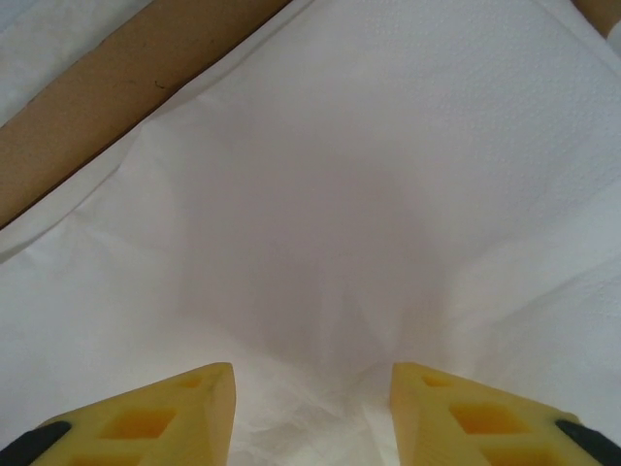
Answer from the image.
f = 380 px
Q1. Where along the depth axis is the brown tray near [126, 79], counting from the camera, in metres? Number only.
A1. 0.105

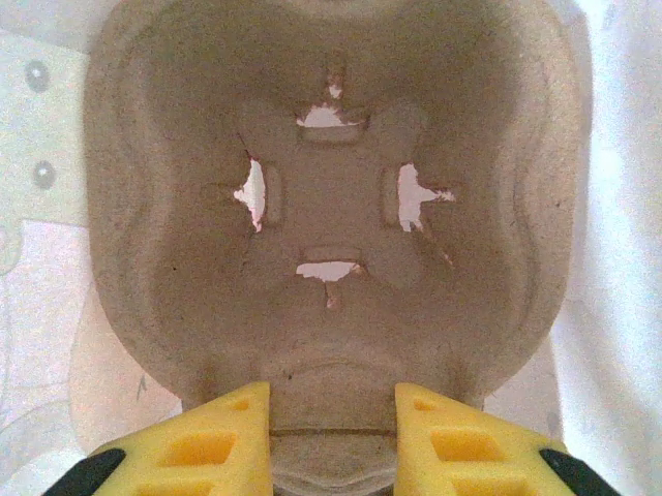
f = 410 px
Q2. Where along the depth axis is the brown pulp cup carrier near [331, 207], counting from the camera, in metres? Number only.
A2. 0.107

